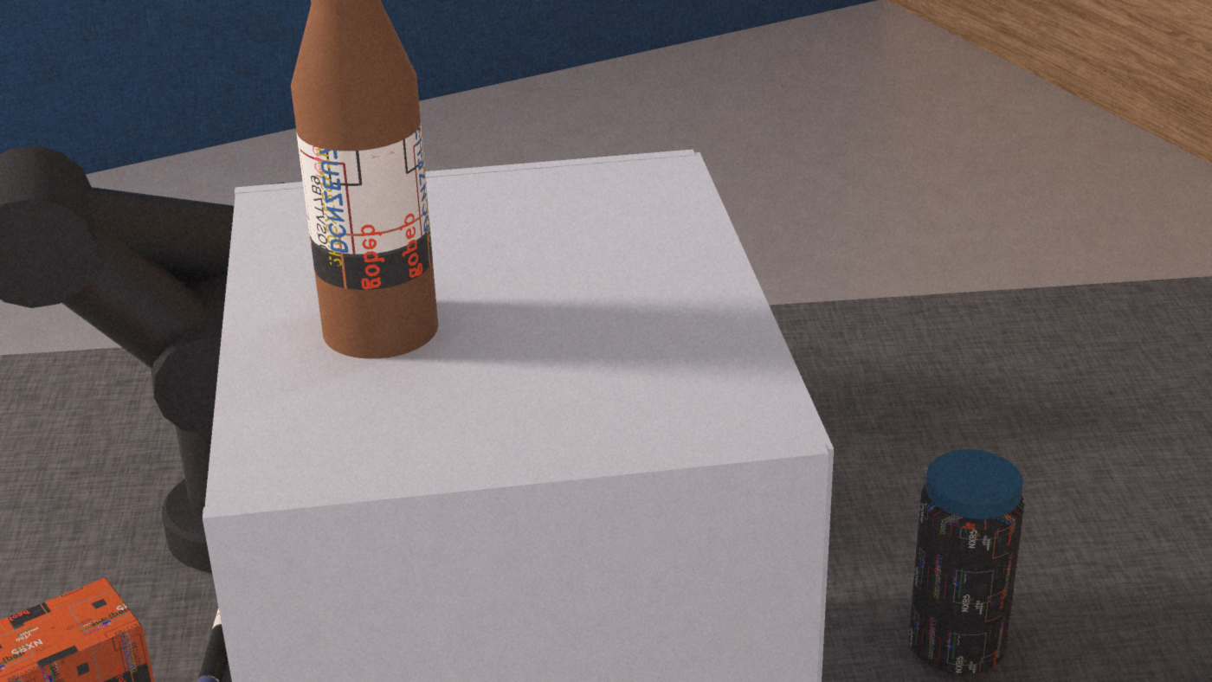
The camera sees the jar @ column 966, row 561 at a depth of 1.13 m.
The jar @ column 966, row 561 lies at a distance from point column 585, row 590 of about 0.41 m.
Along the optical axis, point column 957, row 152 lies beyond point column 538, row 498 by 3.22 m.
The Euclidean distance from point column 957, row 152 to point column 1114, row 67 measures 0.47 m.
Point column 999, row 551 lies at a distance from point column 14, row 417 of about 0.86 m.
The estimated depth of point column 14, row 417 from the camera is 1.50 m.
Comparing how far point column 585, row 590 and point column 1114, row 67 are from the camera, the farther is point column 1114, row 67.
